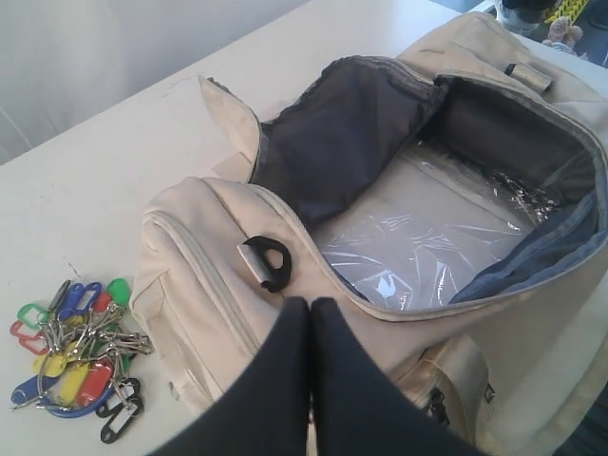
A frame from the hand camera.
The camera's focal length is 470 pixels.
Query: camera to pixel (484, 156) distance pls
Result: 21.7 inches.
Query: Say the depth of pixel (113, 173).
Result: The camera is 26.6 inches from pixel (113, 173).
Query: Depth order question: does pixel (499, 417) come after pixel (294, 77) going away from the camera? Reply YES or NO.
Result: NO
Query: What's the z-distance of pixel (303, 399) from the camera?
Result: 3.1 inches or so.
Query: Please determine how far apart pixel (54, 106) and pixel (303, 399) are.
Result: Around 32.3 inches.
Query: I want the one farther from the camera, pixel (55, 406) or pixel (54, 106).
Result: pixel (54, 106)
